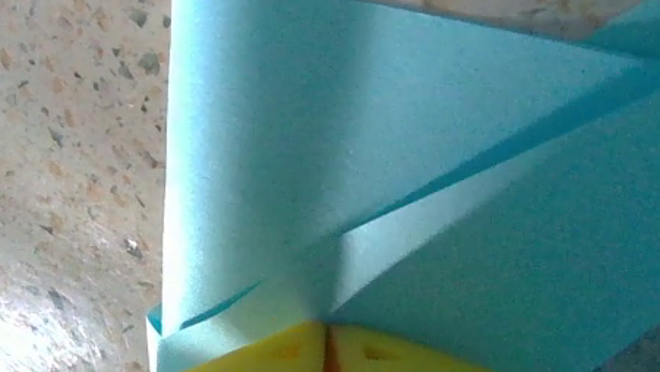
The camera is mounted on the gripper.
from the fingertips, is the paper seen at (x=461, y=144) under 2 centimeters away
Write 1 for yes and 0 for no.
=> 0
